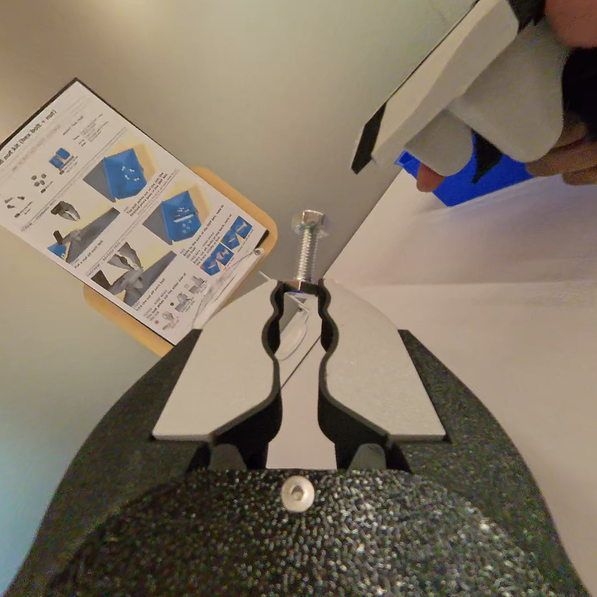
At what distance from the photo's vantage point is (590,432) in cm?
13.6

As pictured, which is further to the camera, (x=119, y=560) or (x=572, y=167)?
(x=572, y=167)

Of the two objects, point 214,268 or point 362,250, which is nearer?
point 214,268

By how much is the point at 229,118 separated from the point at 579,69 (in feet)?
2.049

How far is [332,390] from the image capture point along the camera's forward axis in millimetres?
73

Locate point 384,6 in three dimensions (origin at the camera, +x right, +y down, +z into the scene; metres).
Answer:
(0.216, -0.730, 0.718)

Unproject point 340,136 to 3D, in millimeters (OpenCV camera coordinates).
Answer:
(100, -389, 679)

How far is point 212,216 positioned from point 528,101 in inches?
19.55

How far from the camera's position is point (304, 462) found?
28.4 cm

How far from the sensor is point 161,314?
503 mm

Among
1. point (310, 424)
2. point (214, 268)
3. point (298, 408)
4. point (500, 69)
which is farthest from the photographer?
point (214, 268)

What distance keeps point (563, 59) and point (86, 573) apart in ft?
0.619

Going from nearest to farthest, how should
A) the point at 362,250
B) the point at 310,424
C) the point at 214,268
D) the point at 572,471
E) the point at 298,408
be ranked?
the point at 572,471
the point at 310,424
the point at 298,408
the point at 214,268
the point at 362,250

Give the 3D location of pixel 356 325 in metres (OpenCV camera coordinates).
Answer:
(0.021, 0.010, 0.098)

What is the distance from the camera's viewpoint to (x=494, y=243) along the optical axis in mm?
280

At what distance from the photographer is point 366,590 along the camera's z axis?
0.038 meters

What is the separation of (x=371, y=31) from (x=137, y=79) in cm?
56.9

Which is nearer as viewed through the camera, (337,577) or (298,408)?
(337,577)

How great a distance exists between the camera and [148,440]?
61 mm

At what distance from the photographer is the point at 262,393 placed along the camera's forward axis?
0.072 metres

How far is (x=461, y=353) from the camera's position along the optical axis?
0.737ft

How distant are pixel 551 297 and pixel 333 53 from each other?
756mm

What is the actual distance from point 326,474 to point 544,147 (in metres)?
0.144
